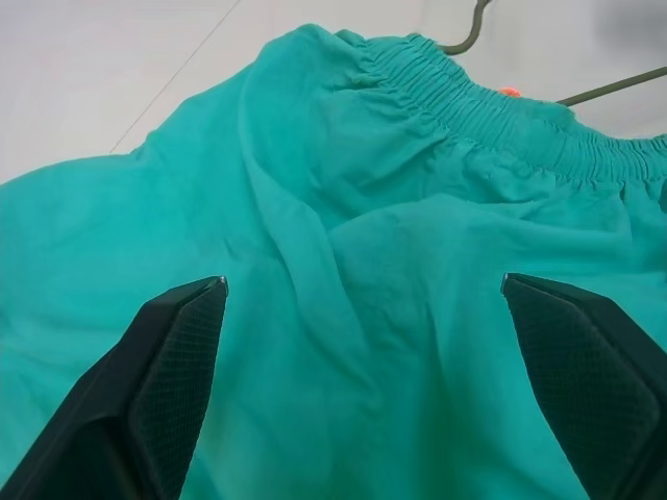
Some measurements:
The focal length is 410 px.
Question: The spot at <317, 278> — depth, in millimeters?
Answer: Maybe 152 mm.

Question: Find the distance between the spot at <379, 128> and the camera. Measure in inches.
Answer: I'd say 8 in.

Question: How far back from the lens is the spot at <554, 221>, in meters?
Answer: Looks like 0.16 m.

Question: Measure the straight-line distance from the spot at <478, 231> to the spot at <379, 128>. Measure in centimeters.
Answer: It's about 7 cm.

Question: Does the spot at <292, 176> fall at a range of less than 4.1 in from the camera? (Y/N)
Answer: N

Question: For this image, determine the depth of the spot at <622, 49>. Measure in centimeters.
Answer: The camera is 26 cm from the spot at <622, 49>.

